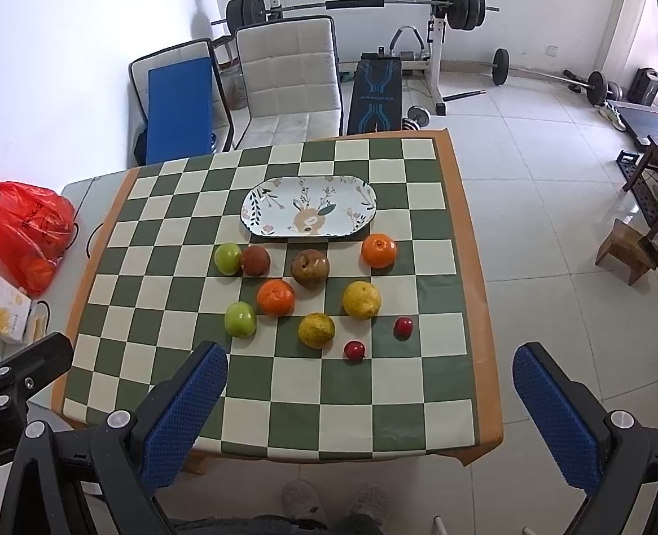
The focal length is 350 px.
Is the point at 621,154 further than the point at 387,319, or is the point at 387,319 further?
the point at 621,154

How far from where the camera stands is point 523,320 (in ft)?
4.015

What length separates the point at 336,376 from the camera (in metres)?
0.527

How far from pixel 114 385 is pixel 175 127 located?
3.372 feet

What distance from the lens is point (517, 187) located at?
5.154 feet

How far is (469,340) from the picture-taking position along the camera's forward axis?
0.525 m

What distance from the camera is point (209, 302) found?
2.041ft

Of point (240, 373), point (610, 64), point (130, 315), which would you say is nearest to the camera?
point (240, 373)

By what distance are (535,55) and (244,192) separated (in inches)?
100.84

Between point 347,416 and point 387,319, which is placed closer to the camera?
point 347,416

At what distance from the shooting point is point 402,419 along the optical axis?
47.9 centimetres

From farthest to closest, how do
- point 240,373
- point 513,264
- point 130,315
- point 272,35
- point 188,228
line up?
point 513,264
point 272,35
point 188,228
point 130,315
point 240,373

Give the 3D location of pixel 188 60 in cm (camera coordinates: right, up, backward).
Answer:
(-58.3, 79.5, -111.9)

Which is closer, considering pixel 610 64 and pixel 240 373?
pixel 240 373

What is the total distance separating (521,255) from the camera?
4.498 ft

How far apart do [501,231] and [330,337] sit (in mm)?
1236

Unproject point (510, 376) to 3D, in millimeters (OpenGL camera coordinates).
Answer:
(658, -416, -1120)

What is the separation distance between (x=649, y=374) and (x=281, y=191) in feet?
5.338

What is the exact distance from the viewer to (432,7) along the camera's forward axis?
1.568 metres

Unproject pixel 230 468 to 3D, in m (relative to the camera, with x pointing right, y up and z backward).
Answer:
(-0.375, -0.731, -1.083)

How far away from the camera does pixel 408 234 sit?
64.4 cm

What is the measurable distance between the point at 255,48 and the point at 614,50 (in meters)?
2.680

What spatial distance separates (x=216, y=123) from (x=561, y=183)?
1.781 meters
